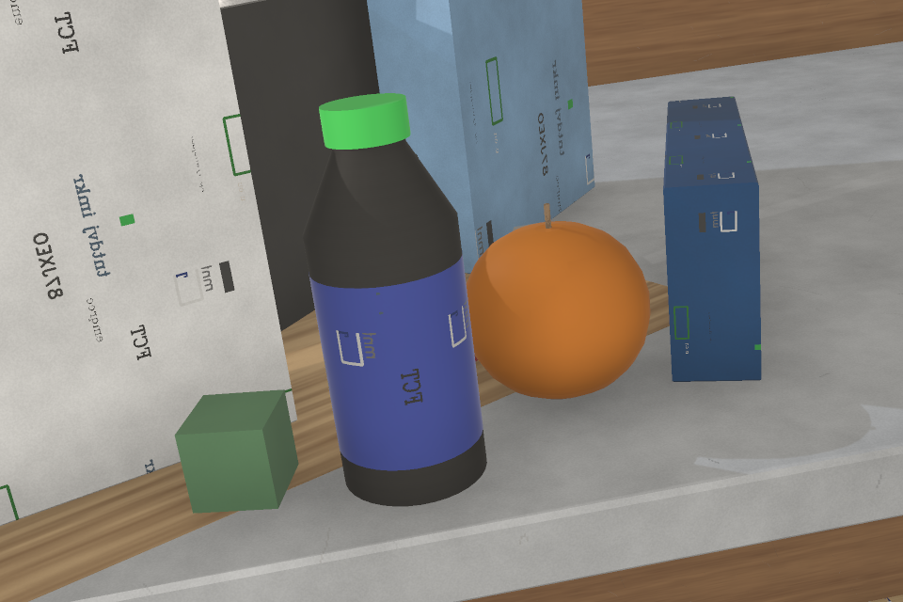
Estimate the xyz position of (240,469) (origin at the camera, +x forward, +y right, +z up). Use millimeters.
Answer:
(379, -78, -62)

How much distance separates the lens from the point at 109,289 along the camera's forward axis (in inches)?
15.54

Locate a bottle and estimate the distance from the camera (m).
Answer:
(392, 311), 0.348 m

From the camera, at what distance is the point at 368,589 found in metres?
0.357

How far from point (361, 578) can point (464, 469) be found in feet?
0.178

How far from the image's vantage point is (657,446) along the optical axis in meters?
0.395

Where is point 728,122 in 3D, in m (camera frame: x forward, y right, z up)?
(0.516, 0.139, 0.089)

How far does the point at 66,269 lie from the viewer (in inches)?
15.14

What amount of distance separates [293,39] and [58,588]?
0.315 meters

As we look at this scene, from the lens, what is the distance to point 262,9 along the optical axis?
528 mm

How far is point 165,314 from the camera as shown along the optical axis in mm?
408

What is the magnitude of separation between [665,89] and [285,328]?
27.00 inches

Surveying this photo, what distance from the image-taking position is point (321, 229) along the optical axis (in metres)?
0.349

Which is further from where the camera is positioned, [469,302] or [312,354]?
[312,354]

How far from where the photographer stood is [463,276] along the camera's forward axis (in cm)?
36.7

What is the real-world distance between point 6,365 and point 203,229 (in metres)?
0.089

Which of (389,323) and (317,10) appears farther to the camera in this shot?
(317,10)
